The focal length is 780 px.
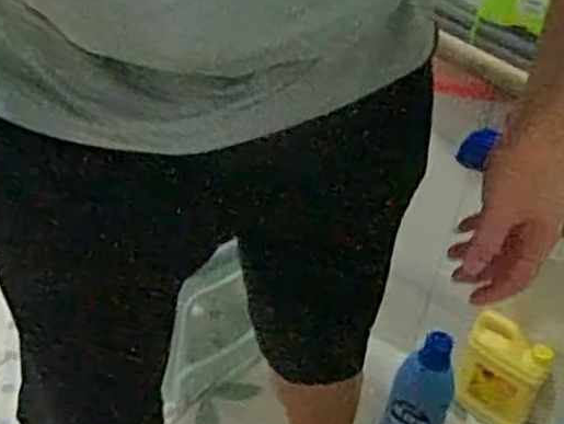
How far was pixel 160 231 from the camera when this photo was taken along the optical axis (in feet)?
2.38

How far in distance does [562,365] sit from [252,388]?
47.4 centimetres

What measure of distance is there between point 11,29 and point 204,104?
0.431 ft

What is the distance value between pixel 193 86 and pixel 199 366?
843mm

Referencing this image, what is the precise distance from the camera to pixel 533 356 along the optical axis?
46.40 inches

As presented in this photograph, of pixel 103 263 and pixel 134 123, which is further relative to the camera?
pixel 103 263

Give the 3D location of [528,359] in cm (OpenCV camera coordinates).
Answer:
(37.2, 22.3, 118.6)

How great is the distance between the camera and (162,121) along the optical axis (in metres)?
0.51

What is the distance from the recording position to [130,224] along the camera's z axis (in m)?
0.71

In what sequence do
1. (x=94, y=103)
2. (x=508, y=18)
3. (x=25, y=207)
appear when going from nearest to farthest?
(x=94, y=103)
(x=25, y=207)
(x=508, y=18)

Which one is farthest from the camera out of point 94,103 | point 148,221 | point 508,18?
point 508,18

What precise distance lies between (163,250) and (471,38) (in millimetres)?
488

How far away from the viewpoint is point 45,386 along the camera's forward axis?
0.70 m

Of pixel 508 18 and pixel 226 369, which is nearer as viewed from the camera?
pixel 508 18

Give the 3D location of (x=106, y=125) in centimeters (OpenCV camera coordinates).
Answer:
(-11.2, -5.5, 50.1)

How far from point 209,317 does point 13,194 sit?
2.408 feet

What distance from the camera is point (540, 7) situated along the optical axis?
92.4 cm

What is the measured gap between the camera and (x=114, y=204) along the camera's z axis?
2.281 feet

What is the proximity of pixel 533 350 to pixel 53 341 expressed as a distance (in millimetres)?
758

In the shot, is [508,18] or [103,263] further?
[508,18]

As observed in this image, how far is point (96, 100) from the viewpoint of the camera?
497 millimetres

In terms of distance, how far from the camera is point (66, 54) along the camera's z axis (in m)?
0.49

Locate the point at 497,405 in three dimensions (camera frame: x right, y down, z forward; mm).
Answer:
(339, 305, 1234)
